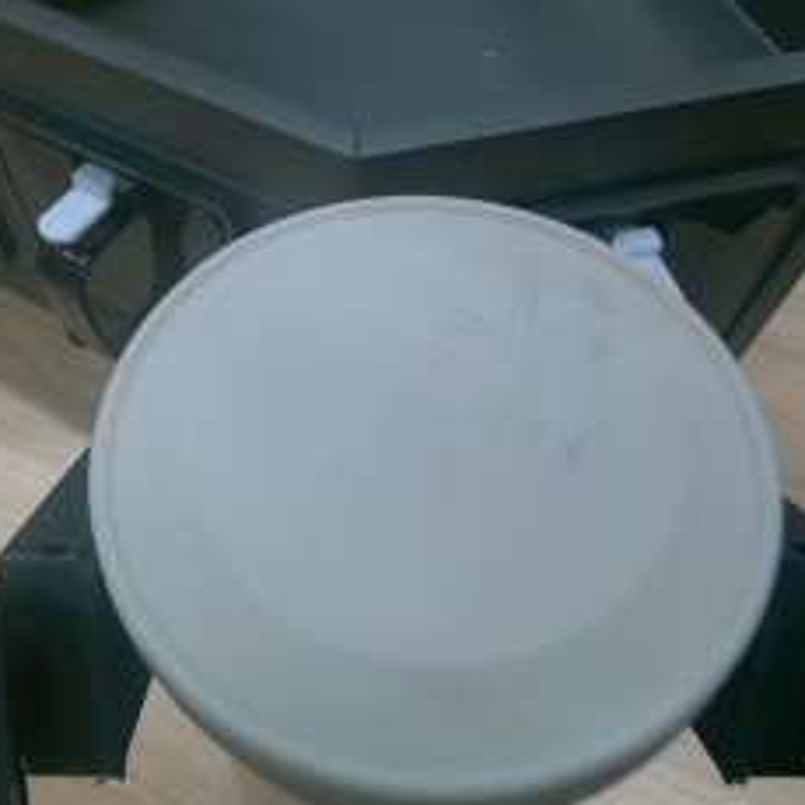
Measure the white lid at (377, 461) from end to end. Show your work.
Real size ≈ 6.3 cm
Opposite edges: (173, 294), (688, 715)
Size in the image = √((688 - 173)² + (715 - 294)²) = 665 px
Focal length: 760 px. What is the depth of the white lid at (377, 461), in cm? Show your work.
Distance from the camera = focal length × real size / size in the image = 760 × 6.3 / 665 = 7.2 cm
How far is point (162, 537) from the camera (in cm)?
6.8
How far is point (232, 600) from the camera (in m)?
0.07
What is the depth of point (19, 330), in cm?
28.0
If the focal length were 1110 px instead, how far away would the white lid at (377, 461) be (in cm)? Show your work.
Distance from the camera = focal length × real size / size in the image = 1110 × 6.3 / 665 = 10.5 cm
